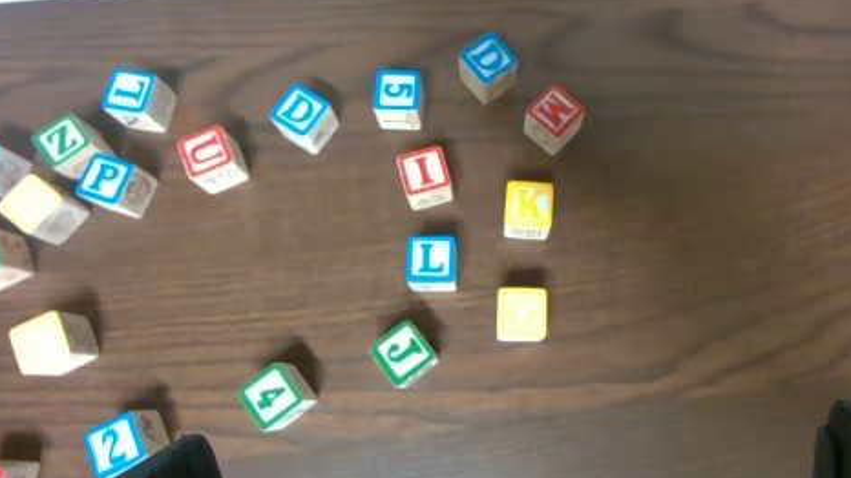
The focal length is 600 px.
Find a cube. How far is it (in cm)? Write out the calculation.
Pixel: (139, 97)
Endpoints: (131, 126), (149, 72)
Span in pixels = sqrt((149 - 131)**2 + (126 - 72)**2) = 57 px
Actual span ~ 3.8 cm
Distance from the camera = focal length * actual span / span in pixels = 600 * 3.8 / 57 = 40.0 cm
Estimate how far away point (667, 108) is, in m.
0.436
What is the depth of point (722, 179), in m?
0.424
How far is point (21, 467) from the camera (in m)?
0.351
